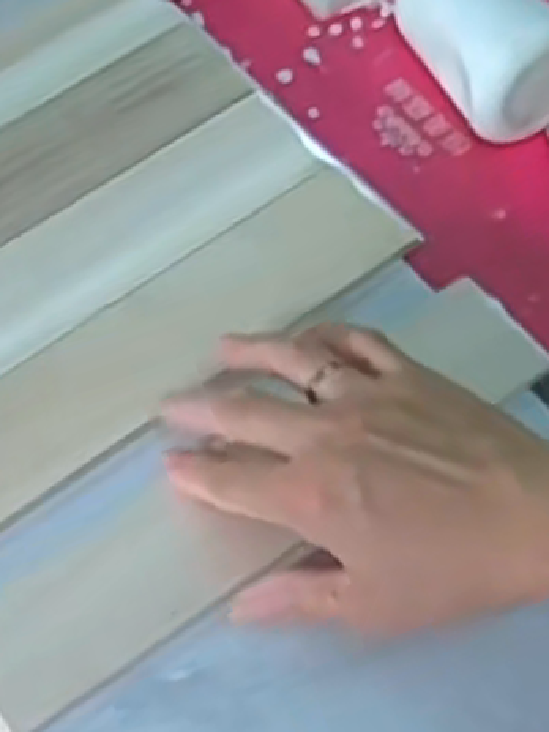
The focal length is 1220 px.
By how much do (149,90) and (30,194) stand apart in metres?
0.08

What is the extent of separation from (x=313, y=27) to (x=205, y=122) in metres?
0.12

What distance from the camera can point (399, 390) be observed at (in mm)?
446

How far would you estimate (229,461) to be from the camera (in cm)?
46.4

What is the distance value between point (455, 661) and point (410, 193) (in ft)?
0.79

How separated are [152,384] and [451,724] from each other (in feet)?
0.61

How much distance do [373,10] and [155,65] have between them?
0.457 ft

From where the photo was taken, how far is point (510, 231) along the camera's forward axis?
0.59 metres

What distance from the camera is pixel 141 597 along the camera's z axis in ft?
1.54

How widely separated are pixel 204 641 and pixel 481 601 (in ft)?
0.38

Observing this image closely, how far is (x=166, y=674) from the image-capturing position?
455mm

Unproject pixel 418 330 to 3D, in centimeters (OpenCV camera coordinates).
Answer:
(6.3, -1.5, 53.9)

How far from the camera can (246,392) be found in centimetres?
46.2

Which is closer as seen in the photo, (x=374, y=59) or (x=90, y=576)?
(x=90, y=576)

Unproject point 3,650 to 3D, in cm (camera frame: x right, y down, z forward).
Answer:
(-10.3, 10.9, 45.7)

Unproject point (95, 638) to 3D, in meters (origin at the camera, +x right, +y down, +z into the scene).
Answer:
(-0.069, 0.104, 0.461)

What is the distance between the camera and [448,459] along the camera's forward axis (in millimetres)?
416

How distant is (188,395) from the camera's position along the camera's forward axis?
1.597ft

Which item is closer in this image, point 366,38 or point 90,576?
point 90,576

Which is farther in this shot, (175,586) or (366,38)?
(366,38)

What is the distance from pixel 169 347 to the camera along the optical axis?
52.4 centimetres
